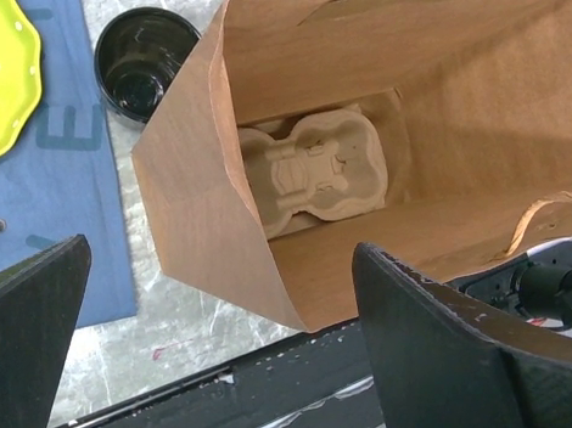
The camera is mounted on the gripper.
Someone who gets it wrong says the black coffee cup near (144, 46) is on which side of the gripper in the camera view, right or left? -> right
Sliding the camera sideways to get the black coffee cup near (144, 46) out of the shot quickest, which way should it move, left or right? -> right
